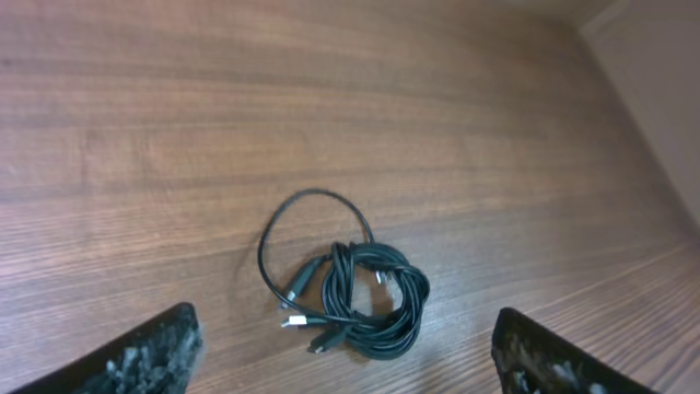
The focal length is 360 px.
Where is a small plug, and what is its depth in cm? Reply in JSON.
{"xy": [331, 338], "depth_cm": 25.7}
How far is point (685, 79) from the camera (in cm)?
67.6
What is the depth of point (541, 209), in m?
0.46
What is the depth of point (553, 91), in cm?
62.2
